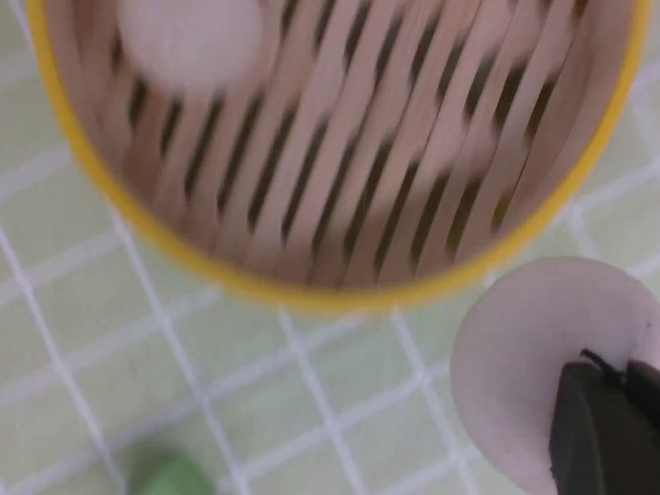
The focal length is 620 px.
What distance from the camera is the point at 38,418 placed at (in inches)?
11.05

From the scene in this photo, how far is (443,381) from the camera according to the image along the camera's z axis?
29.1cm

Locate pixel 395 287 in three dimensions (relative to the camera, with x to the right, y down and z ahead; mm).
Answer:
(24, 15, 229)

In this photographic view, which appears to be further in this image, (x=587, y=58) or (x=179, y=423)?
(x=179, y=423)

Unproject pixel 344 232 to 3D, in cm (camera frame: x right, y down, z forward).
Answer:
(0.6, -0.6, 26.0)

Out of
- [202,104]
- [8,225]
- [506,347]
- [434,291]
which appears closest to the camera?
[506,347]

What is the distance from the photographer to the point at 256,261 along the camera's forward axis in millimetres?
258

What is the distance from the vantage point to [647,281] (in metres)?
0.296

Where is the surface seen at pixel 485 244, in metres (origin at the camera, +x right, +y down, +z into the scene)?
(0.059, -0.001, 0.234)

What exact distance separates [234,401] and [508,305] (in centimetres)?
19.7

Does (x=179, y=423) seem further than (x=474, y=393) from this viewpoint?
Yes

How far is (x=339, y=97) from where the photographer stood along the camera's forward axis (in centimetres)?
25.6

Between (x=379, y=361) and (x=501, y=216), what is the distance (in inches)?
3.52

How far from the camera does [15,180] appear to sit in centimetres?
27.6

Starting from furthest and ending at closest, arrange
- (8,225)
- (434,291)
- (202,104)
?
(8,225)
(202,104)
(434,291)

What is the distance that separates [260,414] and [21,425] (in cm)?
10.3

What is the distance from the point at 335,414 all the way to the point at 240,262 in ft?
0.288

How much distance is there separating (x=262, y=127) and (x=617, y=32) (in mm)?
139

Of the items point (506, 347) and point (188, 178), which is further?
point (188, 178)

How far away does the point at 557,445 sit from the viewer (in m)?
0.106

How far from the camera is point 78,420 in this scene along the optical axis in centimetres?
28.2

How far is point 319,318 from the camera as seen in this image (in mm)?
286

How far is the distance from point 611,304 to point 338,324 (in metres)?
0.187
